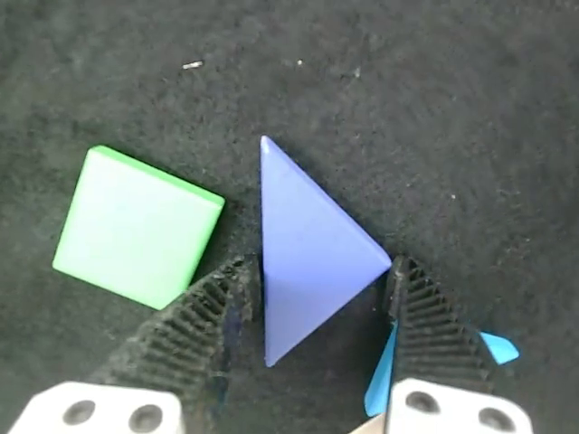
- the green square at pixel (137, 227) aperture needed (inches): 1.4
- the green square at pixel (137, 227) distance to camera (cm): 10.6
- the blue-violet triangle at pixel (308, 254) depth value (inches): 4.4
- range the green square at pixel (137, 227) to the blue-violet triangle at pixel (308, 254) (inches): 1.8
